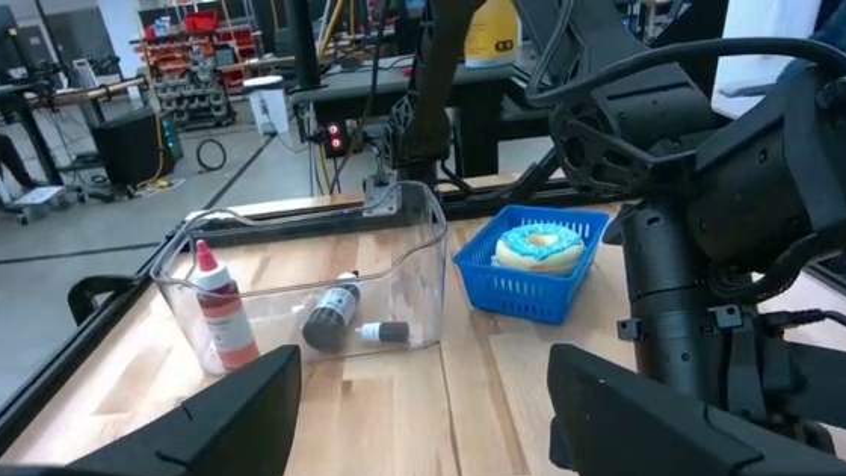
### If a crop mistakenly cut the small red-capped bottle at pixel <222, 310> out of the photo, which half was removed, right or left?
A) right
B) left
B)

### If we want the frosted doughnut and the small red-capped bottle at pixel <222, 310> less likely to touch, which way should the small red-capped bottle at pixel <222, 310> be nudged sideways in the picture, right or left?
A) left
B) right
A)

